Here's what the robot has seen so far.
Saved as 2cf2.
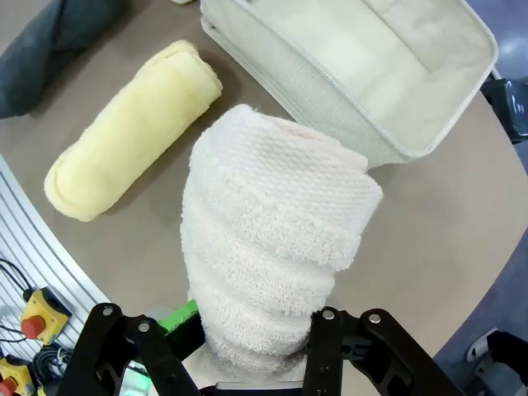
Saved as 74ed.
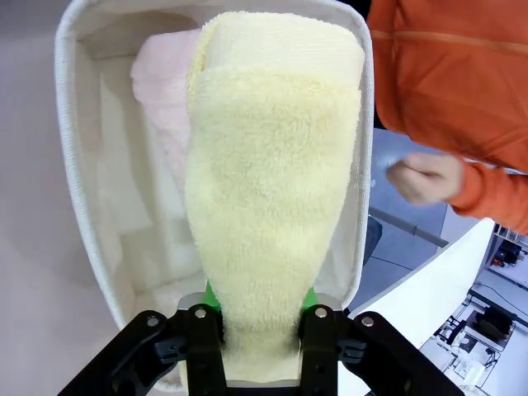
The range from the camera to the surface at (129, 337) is 9.0 cm.
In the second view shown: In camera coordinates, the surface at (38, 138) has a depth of 19.8 cm.
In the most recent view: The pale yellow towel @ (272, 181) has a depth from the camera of 10.5 cm.
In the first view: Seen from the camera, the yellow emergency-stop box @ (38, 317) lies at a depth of 39.9 cm.
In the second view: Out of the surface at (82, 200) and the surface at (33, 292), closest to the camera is the surface at (82, 200).
